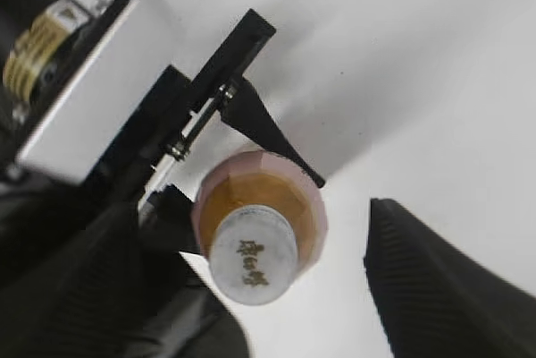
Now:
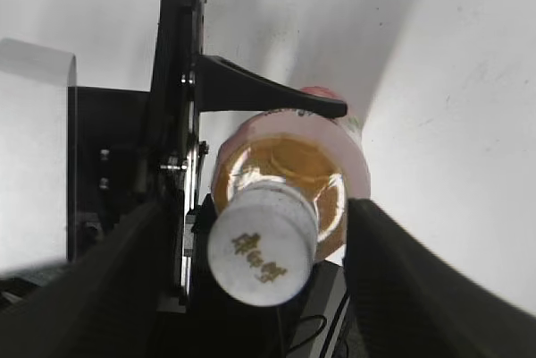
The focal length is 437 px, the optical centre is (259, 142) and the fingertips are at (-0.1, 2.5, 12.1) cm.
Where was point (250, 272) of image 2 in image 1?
[240, 271]
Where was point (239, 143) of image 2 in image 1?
[251, 168]
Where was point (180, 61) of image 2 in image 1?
[226, 72]
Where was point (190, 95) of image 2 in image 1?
[219, 103]
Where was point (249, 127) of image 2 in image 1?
[262, 160]
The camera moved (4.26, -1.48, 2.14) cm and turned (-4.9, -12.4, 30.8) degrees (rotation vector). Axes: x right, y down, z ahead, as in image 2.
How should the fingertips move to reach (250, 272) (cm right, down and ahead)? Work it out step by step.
In image 1: (240, 271)
Lens distortion: small
Without the rotation = (240, 271) rotated by (4.9, 12.4, -30.8) degrees = (390, 202)
Parallax in x = 390 - 250 = 140 px
Pixels from centre = 390 - 259 = 131 px
Depth = (focal length · move right - pixels from centre · move ahead) / parallax = (437 · 4.26 - 131 · 2.14) / 140 = (1861.62 - 280.34) / 140 = 1581.28 / 140 = 11.3 cm
Right of the camera = (x - centre x) · depth / focal length = (250 - 259) · 11.3 / 437 = -0.2 cm
Down from the camera = (y - centre y) · depth / focal length = (272 - 142) · 11.3 / 437 = 3.4 cm
From the fingertips = (right, down, depth) - fingertips = (-0.2, 3.4, 11.3) - (-0.1, 2.5, 12.1) = (-0.1, 0.9, -0.8) cm
Would closing now pinch that exact spot? yes
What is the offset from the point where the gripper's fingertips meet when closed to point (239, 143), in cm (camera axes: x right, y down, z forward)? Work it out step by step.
In image 1: (251, 168)
Lens distortion: small
Without the rotation = (251, 168) rotated by (4.9, 12.4, -30.8) degrees = (347, 108)
Parallax in x = 347 - 239 = 108 px
Pixels from centre = 347 - 259 = 88 px
Depth = (focal length · move right - pixels from centre · move ahead) / parallax = (437 · 4.26 - 88 · 2.14) / 108 = (1861.62 - 188.32) / 108 = 1673.3 / 108 = 15.5 cm
Right of the camera = (x - centre x) · depth / focal length = (239 - 259) · 15.5 / 437 = -0.7 cm
Down from the camera = (y - centre y) · depth / focal length = (143 - 142) · 15.5 / 437 = 0.0 cm
From the fingertips = (right, down, depth) - fingertips = (-0.7, 0.0, 15.5) - (-0.1, 2.5, 12.1) = (-0.6, -2.5, 3.4) cm
Would closing now pinch that exact spot? no
